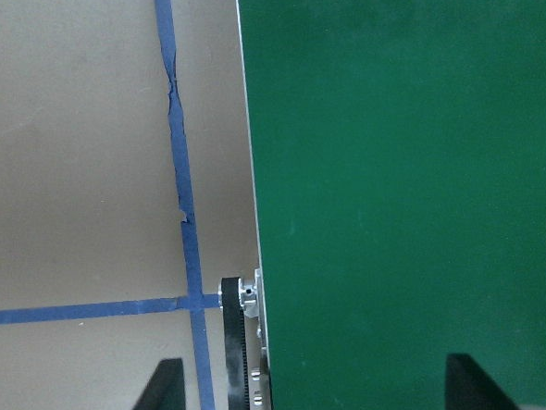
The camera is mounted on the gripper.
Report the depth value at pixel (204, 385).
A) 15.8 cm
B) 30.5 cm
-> B
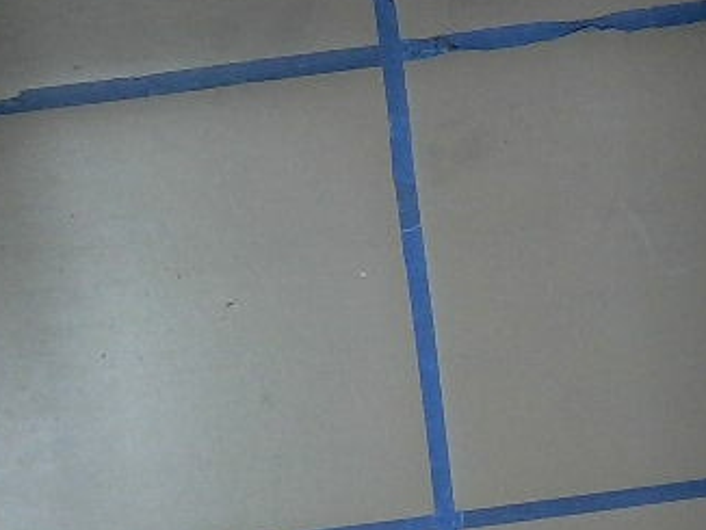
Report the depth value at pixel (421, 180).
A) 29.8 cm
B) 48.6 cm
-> B
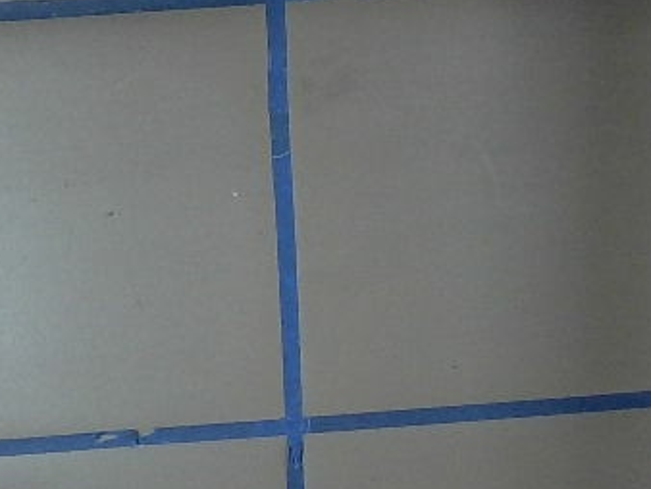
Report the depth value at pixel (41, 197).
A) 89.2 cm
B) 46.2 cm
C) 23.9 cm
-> B
